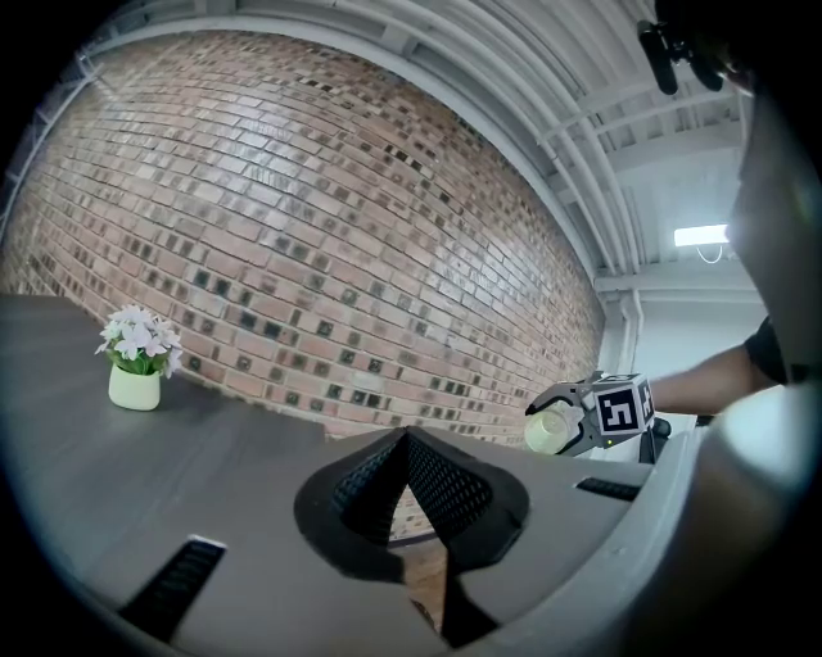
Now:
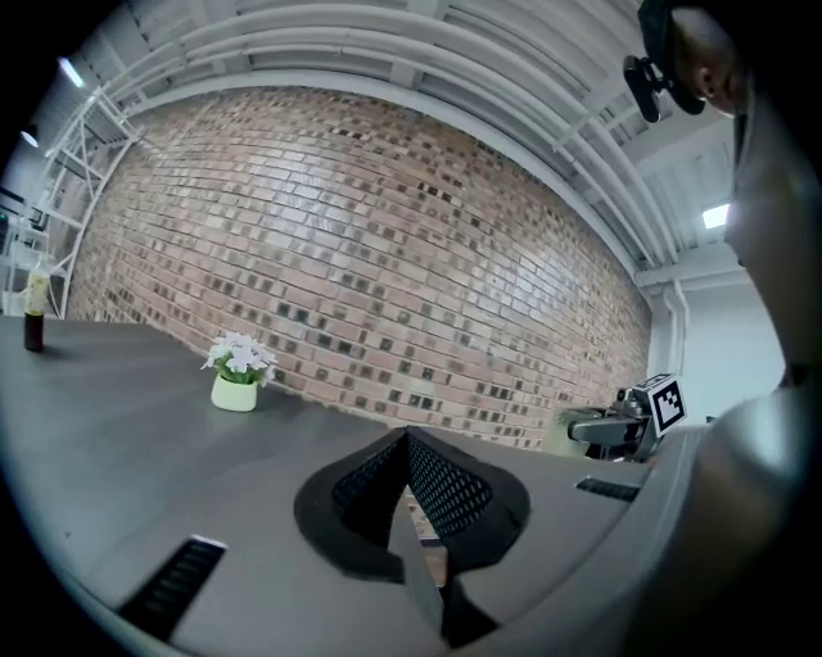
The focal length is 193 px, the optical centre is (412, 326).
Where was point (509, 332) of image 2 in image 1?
[469, 323]
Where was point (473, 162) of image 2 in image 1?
[451, 136]
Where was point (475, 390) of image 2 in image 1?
[429, 386]
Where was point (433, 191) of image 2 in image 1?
[402, 157]
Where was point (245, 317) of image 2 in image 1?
[160, 288]
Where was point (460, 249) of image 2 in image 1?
[424, 224]
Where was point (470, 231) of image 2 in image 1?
[438, 206]
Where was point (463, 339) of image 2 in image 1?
[418, 327]
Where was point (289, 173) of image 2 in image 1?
[239, 119]
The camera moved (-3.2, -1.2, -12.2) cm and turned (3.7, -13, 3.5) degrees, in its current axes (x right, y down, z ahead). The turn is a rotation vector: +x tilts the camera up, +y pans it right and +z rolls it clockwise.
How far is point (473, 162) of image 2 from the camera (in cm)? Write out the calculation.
In image 1: (451, 136)
Lens distortion: too large to triangulate
Estimated depth ≈ 85.8 cm
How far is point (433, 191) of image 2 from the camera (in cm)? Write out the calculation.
In image 1: (402, 157)
Lens distortion: too large to triangulate
Estimated depth ≈ 79.0 cm
